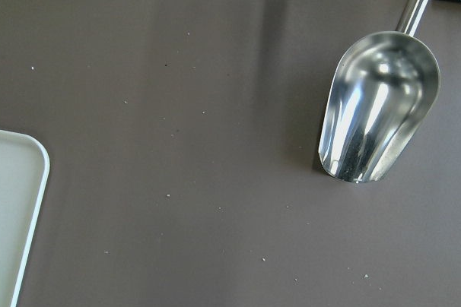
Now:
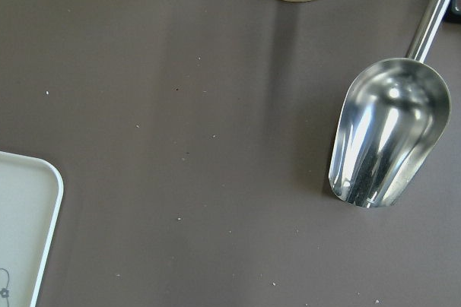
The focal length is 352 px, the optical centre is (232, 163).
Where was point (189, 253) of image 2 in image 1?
[178, 229]
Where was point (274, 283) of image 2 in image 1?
[264, 259]
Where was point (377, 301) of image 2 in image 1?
[366, 275]
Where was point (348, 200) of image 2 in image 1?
[337, 176]
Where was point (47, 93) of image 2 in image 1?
[33, 68]
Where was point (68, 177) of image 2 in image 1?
[55, 154]
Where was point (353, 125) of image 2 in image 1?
[342, 101]
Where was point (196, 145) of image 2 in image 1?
[185, 121]
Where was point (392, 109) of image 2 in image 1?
[381, 84]
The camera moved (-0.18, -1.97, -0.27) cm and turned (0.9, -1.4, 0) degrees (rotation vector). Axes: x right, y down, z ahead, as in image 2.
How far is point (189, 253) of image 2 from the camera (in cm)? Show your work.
In image 1: (178, 229)
Lens distortion: small
Corrected for the turn = (178, 229) rotated by (-0.9, 1.4, 0) degrees = (187, 235)
Shift in y = 235 - 253 = -18 px
Pixels from centre = 235 - 163 = 72 px
Depth = (focal length * move down - pixels from centre * move ahead) / shift = (352 * (-1.97) - 72 * (-0.27)) / (-18) = (-693.44 - (-19.44)) / (-18) = -674 / (-18) = 37.4 cm
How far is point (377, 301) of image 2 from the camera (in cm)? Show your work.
In image 1: (366, 275)
Lens distortion: small
Corrected for the turn = (366, 275) rotated by (-0.9, 1.4, 0) degrees = (377, 282)
Shift in y = 282 - 301 = -19 px
Pixels from centre = 282 - 163 = 119 px
Depth = (focal length * move down - pixels from centre * move ahead) / shift = (352 * (-1.97) - 119 * (-0.27)) / (-19) = (-693.44 - (-32.13)) / (-19) = -661.31 / (-19) = 34.8 cm
